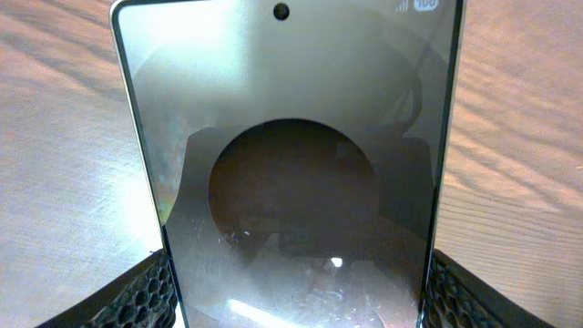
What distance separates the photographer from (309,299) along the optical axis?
3.70 inches

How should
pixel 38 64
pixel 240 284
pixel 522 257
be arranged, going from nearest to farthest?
pixel 240 284, pixel 38 64, pixel 522 257

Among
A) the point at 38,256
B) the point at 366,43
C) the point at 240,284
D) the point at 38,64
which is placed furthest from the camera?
the point at 38,256

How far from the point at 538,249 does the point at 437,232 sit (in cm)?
11.0

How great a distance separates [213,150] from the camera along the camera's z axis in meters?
0.077

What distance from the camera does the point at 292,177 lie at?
0.262 ft

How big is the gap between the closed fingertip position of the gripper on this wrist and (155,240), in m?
0.138

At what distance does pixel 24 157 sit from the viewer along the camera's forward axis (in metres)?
0.169

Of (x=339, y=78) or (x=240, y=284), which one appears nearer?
(x=339, y=78)

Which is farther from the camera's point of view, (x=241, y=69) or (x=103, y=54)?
(x=103, y=54)

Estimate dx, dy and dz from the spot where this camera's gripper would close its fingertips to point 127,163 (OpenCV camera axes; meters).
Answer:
(-0.101, -0.034, 0.086)

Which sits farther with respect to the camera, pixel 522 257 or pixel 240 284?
pixel 522 257

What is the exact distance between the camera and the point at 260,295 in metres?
0.094

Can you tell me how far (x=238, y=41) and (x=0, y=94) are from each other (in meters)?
0.174

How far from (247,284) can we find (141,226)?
0.131 m

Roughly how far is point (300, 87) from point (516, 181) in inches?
9.81

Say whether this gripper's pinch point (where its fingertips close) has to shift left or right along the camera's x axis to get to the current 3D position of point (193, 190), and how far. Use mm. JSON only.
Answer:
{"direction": "left", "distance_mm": 27}

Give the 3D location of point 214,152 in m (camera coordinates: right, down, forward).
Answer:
(-0.021, -0.003, 0.077)

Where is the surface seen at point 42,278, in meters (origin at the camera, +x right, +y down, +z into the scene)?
(-0.162, 0.074, 0.189)

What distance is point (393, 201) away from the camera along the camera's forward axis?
8.1 cm

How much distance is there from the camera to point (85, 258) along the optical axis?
19.1 centimetres

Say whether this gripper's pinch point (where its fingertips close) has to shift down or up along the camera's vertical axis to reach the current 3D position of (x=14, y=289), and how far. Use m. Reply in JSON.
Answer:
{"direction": "down", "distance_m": 0.046}

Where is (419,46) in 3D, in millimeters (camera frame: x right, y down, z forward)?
(28, -27, 67)

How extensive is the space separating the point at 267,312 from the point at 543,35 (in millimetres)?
261

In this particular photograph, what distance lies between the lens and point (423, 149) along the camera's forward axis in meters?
0.076

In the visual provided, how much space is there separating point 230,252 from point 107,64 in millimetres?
142

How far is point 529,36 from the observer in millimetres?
209
